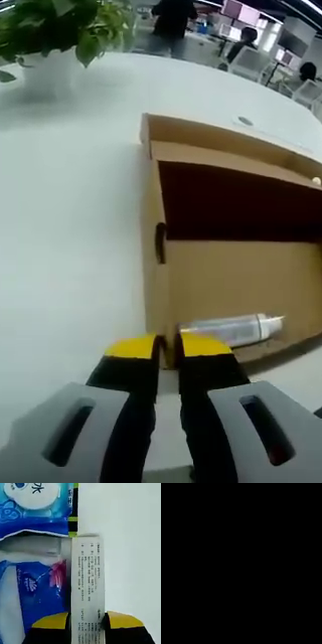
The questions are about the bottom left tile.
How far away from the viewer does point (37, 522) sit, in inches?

5.9 in.

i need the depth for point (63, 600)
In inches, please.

5.7 in.

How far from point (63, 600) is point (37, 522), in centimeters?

8.4 cm.

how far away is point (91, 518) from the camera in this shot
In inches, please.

7.7 in.

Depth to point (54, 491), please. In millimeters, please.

161 mm.

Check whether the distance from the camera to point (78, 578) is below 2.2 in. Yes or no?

No.

